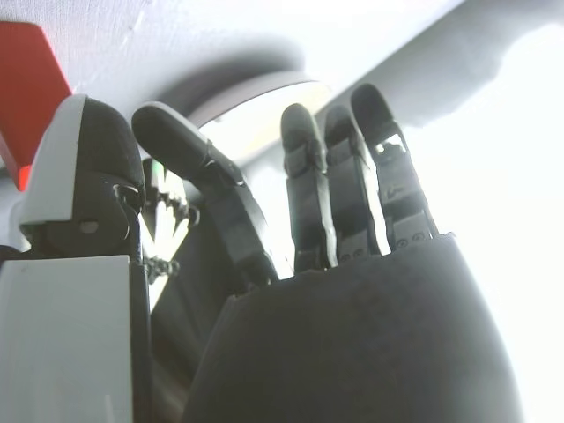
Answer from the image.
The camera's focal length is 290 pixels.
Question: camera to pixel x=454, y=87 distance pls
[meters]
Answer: 0.416 m

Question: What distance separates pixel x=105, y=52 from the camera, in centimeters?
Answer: 15.3 cm

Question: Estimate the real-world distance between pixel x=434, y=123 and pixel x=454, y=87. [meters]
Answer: 0.065 m

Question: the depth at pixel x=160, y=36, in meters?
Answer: 0.162 m

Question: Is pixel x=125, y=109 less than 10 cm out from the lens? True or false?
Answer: false

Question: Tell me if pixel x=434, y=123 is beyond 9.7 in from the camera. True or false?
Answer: true

